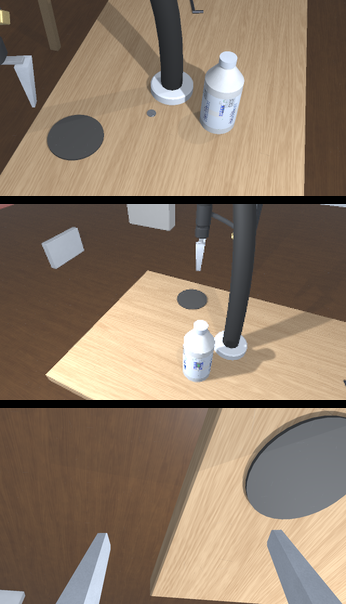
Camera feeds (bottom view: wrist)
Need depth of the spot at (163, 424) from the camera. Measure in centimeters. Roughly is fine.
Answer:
The camera is separated from the spot at (163, 424) by 108cm.
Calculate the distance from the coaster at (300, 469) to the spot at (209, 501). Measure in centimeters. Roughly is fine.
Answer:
The coaster at (300, 469) and the spot at (209, 501) are 8cm apart.
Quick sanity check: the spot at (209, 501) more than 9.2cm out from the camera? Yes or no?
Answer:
Yes
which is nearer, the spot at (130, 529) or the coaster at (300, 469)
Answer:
Comparing the spot at (130, 529) and the coaster at (300, 469), the smaller distance from the camera belongs to the coaster at (300, 469).
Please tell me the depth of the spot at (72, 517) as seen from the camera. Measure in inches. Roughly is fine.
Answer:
The spot at (72, 517) lies at roughly 56in from the camera.
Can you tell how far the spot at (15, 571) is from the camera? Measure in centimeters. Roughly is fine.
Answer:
Seen from the camera, the spot at (15, 571) lies at a depth of 175cm.
